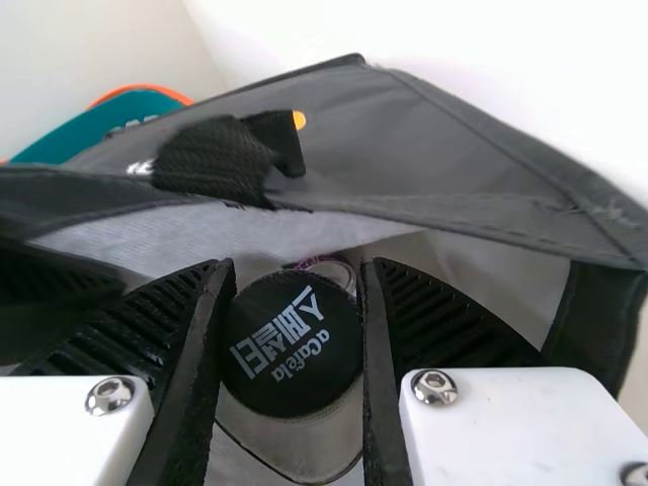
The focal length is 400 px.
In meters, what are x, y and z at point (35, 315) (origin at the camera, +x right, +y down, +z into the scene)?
(-0.084, 0.021, 0.114)

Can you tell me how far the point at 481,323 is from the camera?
8.6 centimetres

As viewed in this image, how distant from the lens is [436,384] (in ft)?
0.22

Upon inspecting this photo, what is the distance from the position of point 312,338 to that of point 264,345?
0.040 ft

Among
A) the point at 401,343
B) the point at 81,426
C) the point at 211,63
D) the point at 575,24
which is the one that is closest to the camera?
the point at 81,426

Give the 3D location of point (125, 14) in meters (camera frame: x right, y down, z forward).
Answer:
(-0.303, -0.346, 0.597)

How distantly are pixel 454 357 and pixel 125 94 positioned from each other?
27.65 inches

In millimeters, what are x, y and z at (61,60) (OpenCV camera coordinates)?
(-389, -269, 581)

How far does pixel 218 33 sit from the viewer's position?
634mm

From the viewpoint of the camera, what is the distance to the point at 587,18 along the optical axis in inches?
9.56

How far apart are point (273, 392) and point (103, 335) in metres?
0.04

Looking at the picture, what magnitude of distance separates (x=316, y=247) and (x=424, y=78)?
29.8cm

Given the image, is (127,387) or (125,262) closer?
(127,387)

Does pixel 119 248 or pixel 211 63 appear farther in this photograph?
pixel 211 63

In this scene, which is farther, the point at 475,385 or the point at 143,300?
the point at 143,300

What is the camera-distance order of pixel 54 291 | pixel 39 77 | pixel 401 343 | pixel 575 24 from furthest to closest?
pixel 39 77 → pixel 575 24 → pixel 54 291 → pixel 401 343

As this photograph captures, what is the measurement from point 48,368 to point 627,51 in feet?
1.05

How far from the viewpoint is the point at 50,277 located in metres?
0.12

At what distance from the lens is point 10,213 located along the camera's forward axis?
0.12 metres

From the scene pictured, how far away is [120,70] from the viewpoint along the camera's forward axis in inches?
24.96

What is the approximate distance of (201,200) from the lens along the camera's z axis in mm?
125

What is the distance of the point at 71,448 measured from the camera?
0.06m
